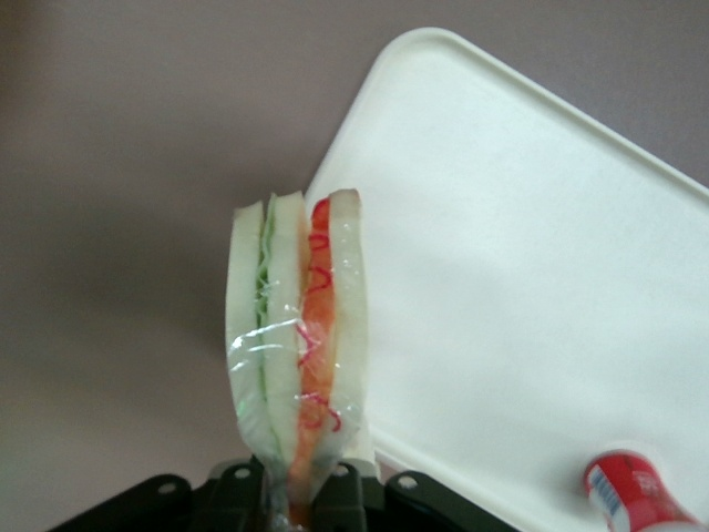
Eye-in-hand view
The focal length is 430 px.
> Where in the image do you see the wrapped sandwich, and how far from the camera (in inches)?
x=293, y=356, 4.7 inches
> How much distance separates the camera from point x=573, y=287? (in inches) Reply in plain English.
I'd estimate 10.9 inches.
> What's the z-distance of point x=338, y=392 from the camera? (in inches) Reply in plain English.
I'd estimate 4.8 inches.
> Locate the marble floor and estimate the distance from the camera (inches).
The camera can't see the marble floor from here.
